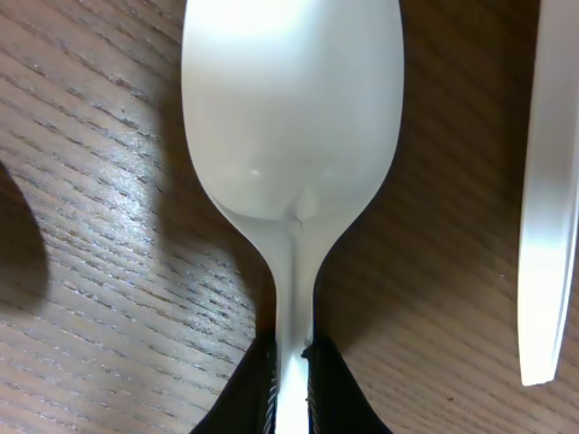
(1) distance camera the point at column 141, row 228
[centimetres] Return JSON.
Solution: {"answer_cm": 7.9}
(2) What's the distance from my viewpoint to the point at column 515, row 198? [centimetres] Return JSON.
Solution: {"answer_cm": 7.9}
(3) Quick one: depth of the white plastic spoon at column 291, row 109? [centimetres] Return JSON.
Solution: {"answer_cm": 6.8}
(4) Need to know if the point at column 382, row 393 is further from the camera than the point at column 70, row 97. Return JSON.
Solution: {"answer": true}
